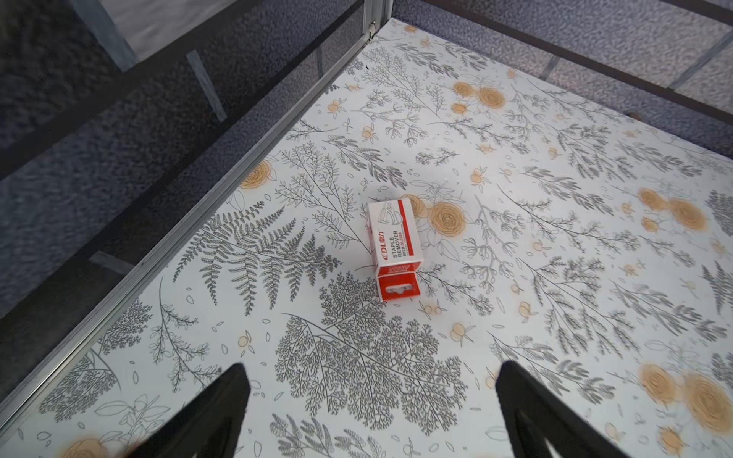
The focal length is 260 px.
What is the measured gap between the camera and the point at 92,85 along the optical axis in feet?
0.58

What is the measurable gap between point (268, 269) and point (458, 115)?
0.962ft

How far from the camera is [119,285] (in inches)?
9.44

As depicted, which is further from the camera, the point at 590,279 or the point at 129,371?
the point at 590,279

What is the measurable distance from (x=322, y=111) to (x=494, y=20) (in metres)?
0.30

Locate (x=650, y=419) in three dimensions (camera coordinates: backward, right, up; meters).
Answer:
(-0.211, 0.231, -0.148)

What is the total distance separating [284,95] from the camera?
0.35 metres

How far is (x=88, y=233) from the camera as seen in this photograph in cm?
21.6

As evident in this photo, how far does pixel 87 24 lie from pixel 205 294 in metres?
0.19

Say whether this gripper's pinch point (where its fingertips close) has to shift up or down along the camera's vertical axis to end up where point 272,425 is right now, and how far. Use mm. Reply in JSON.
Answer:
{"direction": "down", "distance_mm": 86}

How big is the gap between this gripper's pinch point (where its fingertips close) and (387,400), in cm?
13.1

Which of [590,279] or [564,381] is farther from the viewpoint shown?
[590,279]

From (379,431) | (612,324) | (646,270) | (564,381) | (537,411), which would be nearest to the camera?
(537,411)

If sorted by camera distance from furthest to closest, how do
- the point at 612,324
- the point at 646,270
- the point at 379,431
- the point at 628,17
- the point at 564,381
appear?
the point at 628,17, the point at 646,270, the point at 612,324, the point at 564,381, the point at 379,431

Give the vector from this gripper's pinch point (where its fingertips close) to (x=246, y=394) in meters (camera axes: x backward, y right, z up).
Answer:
(-0.003, -0.048, -0.009)

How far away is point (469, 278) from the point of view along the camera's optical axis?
0.25 m

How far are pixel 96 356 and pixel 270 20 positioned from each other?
1.086 ft

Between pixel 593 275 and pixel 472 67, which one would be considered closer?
pixel 593 275

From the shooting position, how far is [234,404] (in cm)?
9.0

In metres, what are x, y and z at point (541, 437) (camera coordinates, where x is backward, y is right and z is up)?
(-0.069, 0.046, -0.053)

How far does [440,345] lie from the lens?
22.1cm

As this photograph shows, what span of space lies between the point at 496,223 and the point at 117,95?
0.35m

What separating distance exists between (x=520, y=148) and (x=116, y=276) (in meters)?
0.46

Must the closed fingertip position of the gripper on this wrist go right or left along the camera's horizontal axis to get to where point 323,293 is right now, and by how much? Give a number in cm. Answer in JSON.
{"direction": "left", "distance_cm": 4.1}

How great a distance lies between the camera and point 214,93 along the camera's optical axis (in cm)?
26.1

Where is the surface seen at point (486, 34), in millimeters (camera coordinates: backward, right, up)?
(-399, 180, 280)

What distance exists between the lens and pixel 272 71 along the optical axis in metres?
0.32
